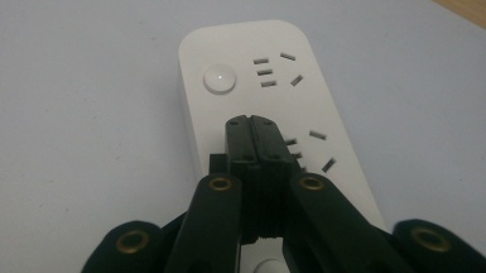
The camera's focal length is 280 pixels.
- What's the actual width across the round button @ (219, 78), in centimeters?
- About 1.4 centimeters, judging by the image.
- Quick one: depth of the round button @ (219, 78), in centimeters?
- That's 12.3 centimeters.
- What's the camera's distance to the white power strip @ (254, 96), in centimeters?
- It's roughly 12.4 centimeters from the lens.
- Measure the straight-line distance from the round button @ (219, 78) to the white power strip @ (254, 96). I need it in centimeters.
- Close to 1.8 centimeters.
